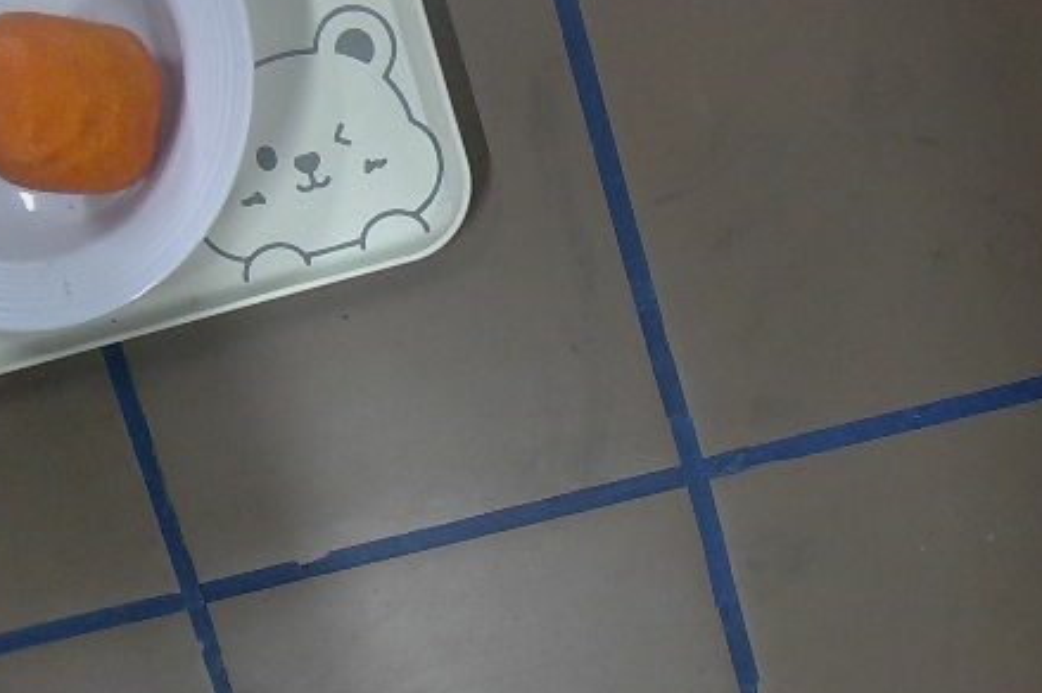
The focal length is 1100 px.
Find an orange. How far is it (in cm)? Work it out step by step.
Location: (60, 88)
Edge pixels: (53, 191), (72, 19)
Size in the image = √((72 − 53)² + (191 − 19)²) = 173 px
Physical size ≈ 6.9 cm
Depth = focal length × physical size ÷ size in the image = 1100 × 6.9 ÷ 173 = 43.9 cm
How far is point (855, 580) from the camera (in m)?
0.488
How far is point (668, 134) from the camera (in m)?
0.464
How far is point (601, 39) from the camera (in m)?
0.460
